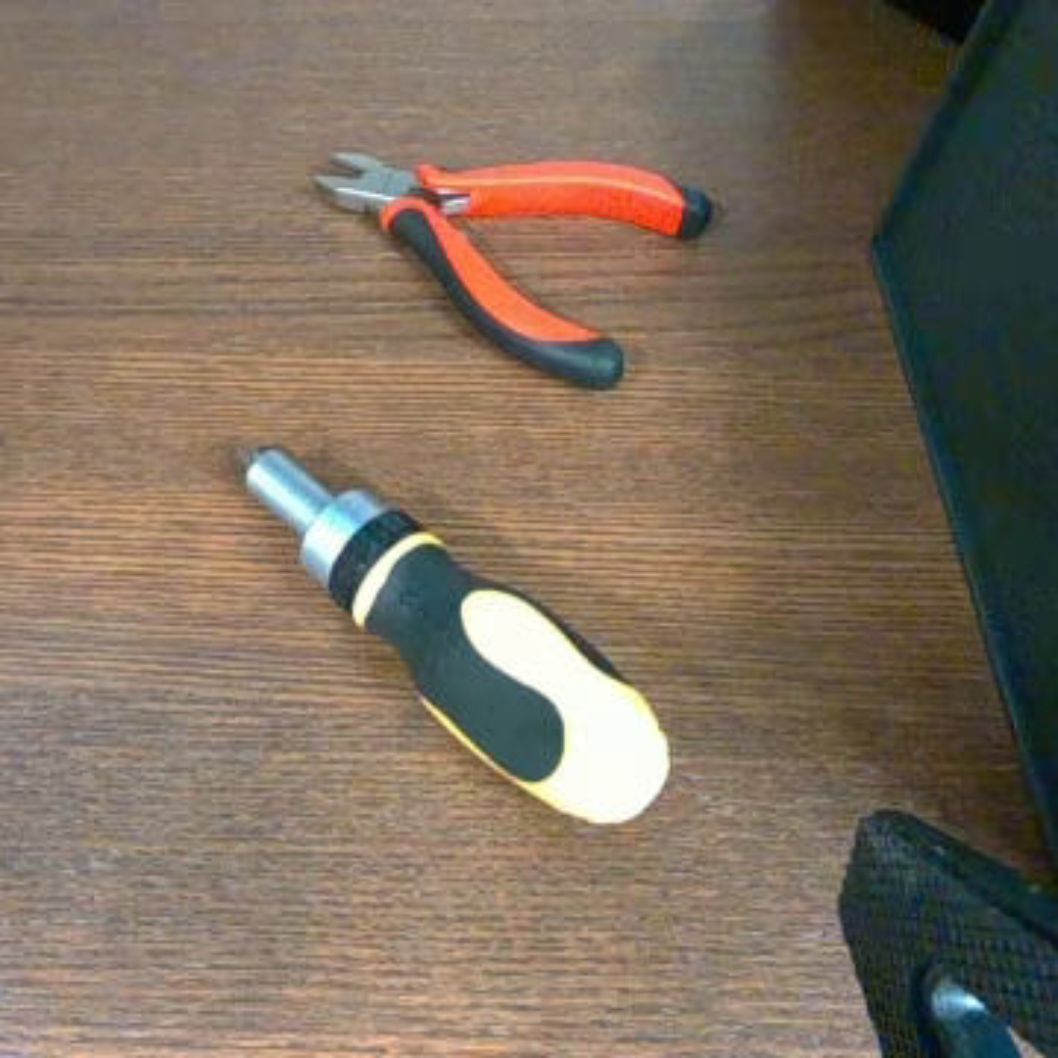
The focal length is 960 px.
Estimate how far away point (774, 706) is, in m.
0.201
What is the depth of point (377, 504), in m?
0.206
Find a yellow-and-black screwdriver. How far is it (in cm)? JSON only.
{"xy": [459, 636], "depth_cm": 18.0}
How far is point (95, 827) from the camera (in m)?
0.193
